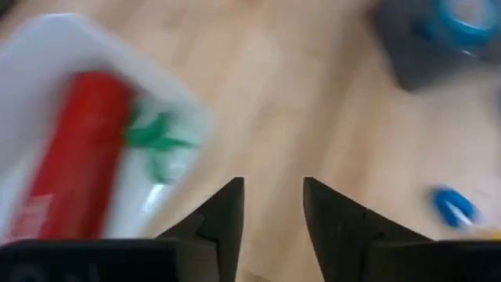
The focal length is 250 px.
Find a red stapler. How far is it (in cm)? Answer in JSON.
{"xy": [78, 160], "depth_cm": 17.1}
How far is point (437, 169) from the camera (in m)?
0.265
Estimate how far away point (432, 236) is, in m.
0.248
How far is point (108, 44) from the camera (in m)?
0.179
